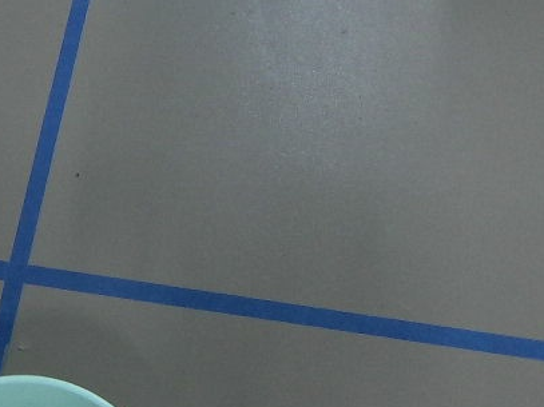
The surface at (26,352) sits 317 mm from the camera.
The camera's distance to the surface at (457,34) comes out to 371 mm.
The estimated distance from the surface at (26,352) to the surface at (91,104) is 140 mm.
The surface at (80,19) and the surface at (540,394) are 329 mm apart.
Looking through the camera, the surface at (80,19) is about 355 mm away.
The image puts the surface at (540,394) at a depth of 334 mm.
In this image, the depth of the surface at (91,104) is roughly 346 mm.
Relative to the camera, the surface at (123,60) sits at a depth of 352 mm.
